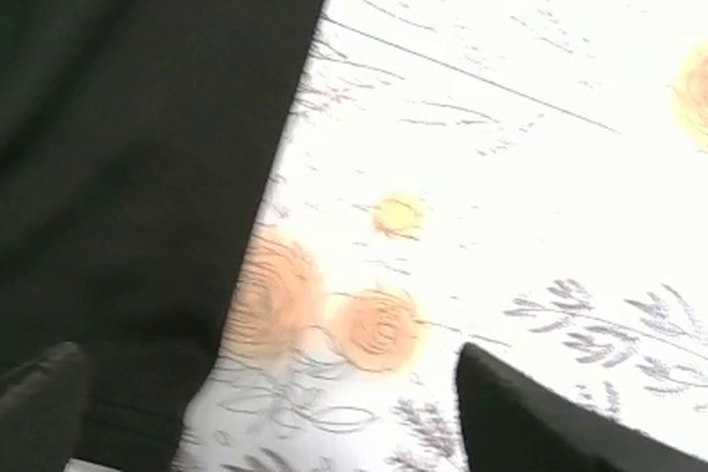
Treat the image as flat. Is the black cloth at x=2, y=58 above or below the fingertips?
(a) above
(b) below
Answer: (a) above
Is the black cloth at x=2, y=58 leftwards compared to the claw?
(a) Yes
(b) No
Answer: (a) Yes
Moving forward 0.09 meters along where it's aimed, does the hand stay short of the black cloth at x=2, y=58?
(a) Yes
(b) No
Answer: (a) Yes
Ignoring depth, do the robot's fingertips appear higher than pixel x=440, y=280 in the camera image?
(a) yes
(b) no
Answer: (b) no
